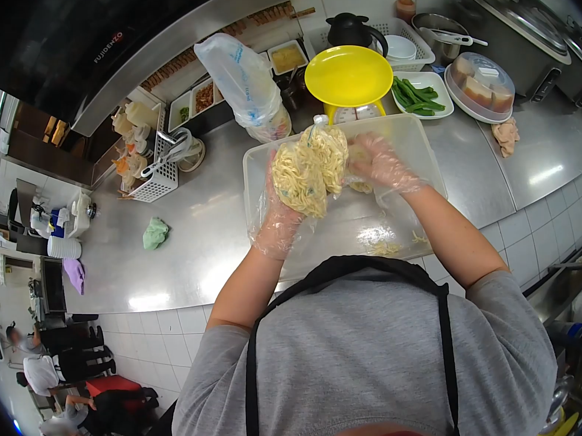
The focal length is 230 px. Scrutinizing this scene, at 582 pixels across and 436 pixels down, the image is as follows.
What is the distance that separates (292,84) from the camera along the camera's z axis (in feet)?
1.603

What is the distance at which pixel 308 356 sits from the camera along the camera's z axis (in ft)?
0.582

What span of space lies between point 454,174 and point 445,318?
39.1 centimetres

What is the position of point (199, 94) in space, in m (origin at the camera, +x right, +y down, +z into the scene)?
(-0.289, -0.385, 0.598)

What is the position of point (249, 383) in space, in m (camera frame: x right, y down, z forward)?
(-0.039, 0.148, 0.162)

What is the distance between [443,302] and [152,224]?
2.373 feet

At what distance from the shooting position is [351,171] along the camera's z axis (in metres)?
0.357

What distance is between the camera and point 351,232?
449mm

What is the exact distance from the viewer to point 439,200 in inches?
10.94

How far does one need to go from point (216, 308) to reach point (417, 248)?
1.268 feet

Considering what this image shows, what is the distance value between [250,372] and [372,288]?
0.152m

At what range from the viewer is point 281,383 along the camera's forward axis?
0.516 feet

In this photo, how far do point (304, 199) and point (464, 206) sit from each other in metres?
0.359

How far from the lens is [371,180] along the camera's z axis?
13.46 inches

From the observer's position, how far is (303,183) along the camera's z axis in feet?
0.943

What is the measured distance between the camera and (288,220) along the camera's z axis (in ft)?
1.159

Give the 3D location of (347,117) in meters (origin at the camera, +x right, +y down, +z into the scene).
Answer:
(0.119, -0.215, 0.442)
